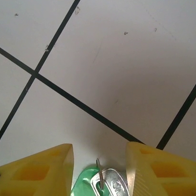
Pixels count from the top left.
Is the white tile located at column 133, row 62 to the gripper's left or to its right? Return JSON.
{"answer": "right"}
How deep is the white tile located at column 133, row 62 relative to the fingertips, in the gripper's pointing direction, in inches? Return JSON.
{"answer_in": 1.9}
